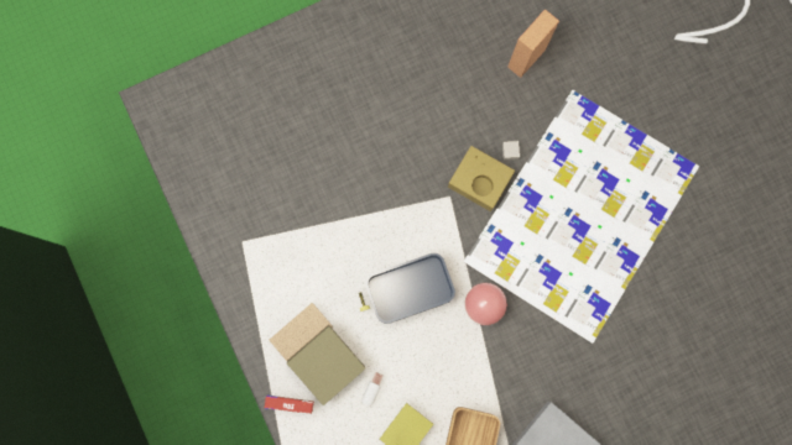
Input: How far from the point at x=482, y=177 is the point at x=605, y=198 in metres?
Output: 0.179
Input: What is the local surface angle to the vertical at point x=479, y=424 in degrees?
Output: 90
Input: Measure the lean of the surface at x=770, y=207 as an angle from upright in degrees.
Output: 90
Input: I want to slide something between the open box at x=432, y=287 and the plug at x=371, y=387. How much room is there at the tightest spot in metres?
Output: 0.067
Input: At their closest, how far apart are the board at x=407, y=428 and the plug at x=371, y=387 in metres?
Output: 0.035
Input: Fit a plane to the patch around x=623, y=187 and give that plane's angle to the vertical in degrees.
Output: 90
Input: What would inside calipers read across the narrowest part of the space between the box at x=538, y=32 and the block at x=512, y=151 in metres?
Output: 0.098
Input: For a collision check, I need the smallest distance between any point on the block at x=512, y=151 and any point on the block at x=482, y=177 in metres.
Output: 0.013
